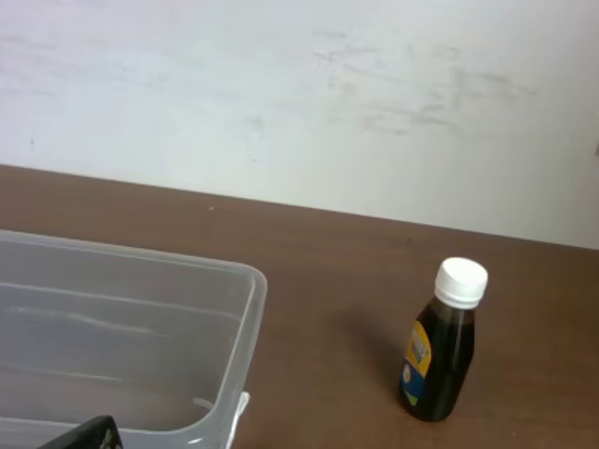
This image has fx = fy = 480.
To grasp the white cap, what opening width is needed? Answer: roughly 0.029 m
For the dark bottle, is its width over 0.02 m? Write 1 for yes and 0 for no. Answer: 1
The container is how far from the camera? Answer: roughly 0.296 m
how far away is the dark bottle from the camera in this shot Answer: roughly 0.309 m
